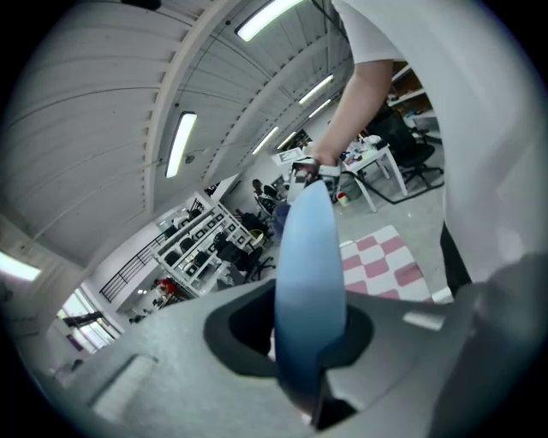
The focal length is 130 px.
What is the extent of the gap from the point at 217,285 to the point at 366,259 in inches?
72.62

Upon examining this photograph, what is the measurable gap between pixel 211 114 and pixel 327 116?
187.09 inches

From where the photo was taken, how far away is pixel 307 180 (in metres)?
0.265

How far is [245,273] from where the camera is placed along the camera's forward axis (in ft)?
7.726

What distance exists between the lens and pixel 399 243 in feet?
1.250

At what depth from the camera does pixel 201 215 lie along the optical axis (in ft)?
9.080

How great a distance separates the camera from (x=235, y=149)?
11.983 ft

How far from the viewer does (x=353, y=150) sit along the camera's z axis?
1728mm

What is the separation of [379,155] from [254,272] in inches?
113.33

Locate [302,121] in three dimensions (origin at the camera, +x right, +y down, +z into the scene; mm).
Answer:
(899, -3897, 4505)

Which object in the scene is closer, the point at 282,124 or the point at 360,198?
the point at 360,198

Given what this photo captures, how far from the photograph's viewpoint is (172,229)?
2231 millimetres

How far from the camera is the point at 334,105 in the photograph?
4.222 metres

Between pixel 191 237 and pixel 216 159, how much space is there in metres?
2.256

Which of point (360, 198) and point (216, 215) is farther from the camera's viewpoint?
point (216, 215)

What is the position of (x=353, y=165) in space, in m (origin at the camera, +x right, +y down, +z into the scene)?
(0.925, -0.665, 1.455)

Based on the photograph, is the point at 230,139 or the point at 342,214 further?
the point at 230,139
